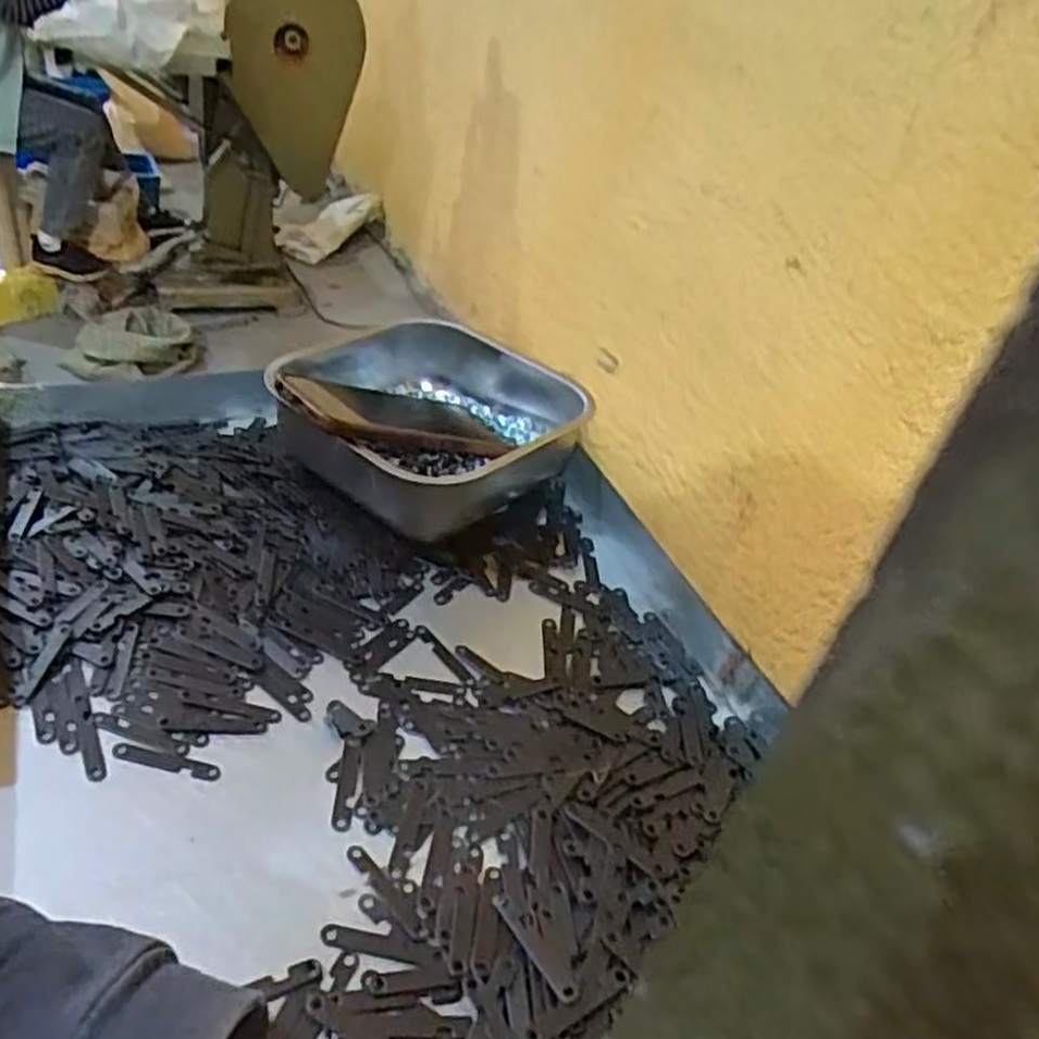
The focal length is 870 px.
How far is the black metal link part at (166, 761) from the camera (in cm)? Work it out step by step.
Edges: (112, 749), (221, 774)
Actual size ≈ 5.3 cm
Size in pixels = √((221 − 112)² + (774 − 749)²) = 112 px
Distance = focal length × actual size ÷ size in pixels = 870 × 5.3 ÷ 112 = 41.2 cm
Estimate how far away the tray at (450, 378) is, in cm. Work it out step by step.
Edges: (275, 413), (594, 413)
Actual size ≈ 22.0 cm
Size in pixels = 594 − 275 = 319 px
Distance = focal length × actual size ÷ size in pixels = 870 × 22.0 ÷ 319 = 60.0 cm
